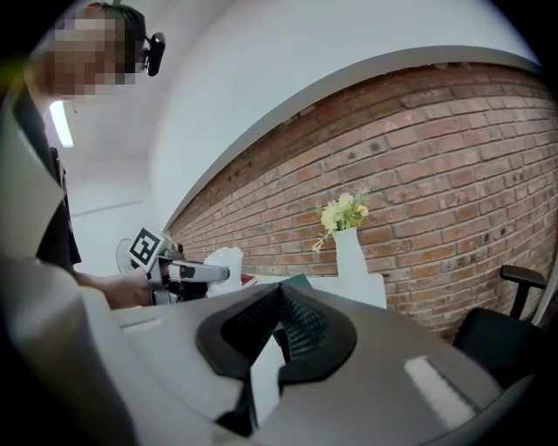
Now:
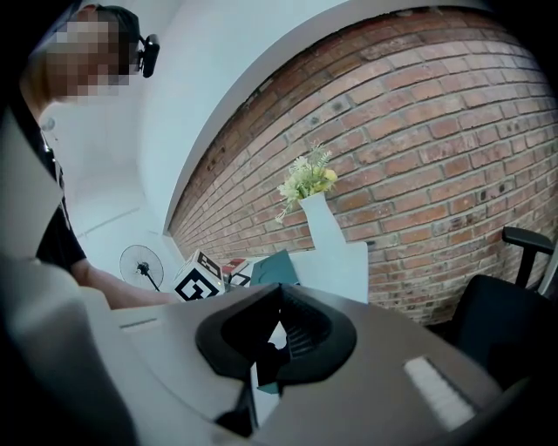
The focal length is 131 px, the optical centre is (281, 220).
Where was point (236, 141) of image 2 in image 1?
[267, 159]
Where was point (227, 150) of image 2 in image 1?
[255, 165]
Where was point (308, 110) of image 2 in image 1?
[346, 144]
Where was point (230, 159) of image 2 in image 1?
[256, 175]
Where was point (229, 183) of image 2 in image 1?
[250, 198]
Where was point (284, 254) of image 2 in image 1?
[303, 278]
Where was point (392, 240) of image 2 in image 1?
[405, 274]
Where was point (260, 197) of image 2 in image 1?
[282, 217]
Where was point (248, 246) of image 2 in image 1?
[258, 264]
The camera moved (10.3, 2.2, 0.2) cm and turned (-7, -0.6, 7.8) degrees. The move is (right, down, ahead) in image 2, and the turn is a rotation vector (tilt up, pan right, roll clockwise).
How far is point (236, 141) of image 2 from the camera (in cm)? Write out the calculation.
In image 1: (267, 159)
Lens distortion: too large to triangulate
Depth by eye ~ 54.8 cm
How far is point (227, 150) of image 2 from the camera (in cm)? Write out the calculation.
In image 1: (255, 165)
Lens distortion: too large to triangulate
Depth by eye ~ 59.6 cm
